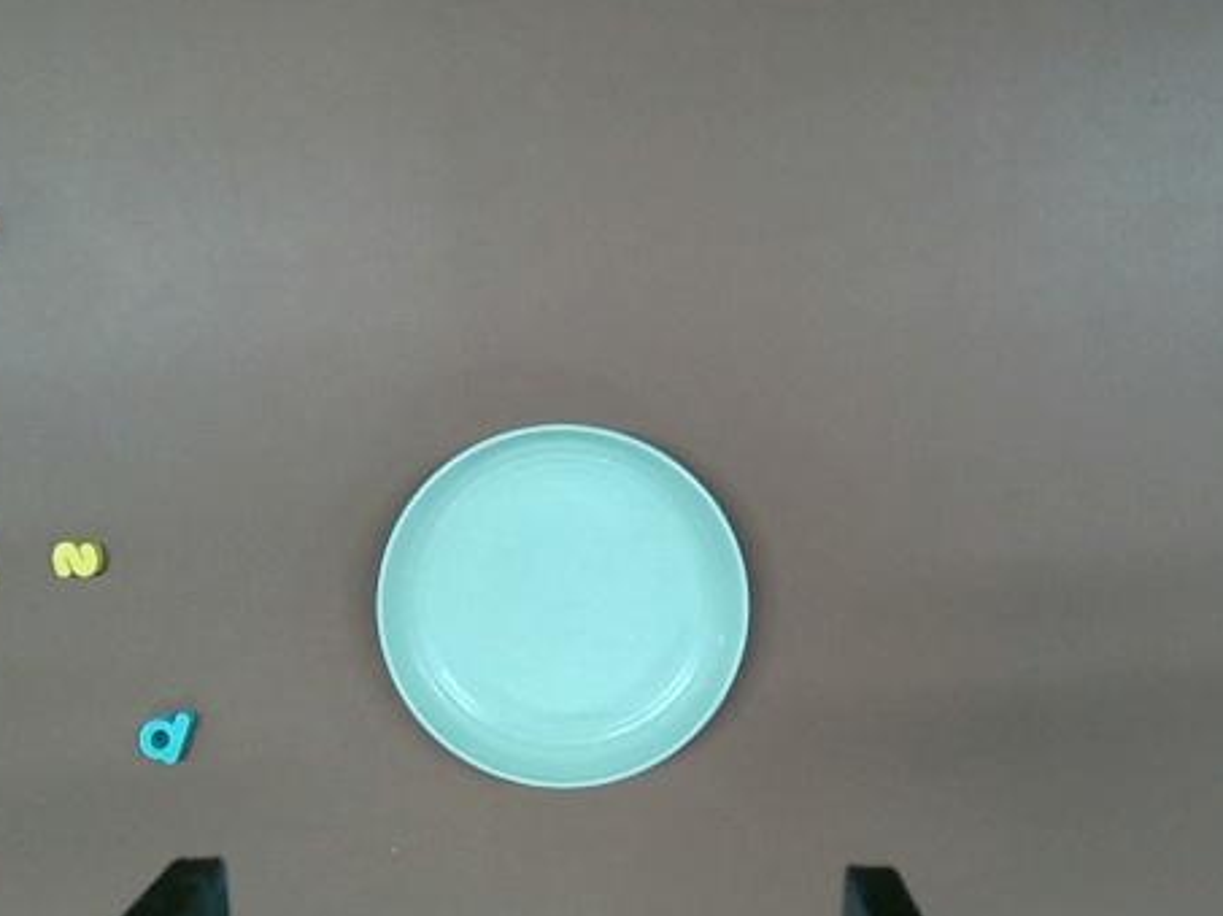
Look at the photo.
**27cm wide hole, the green plate pass or not**
yes

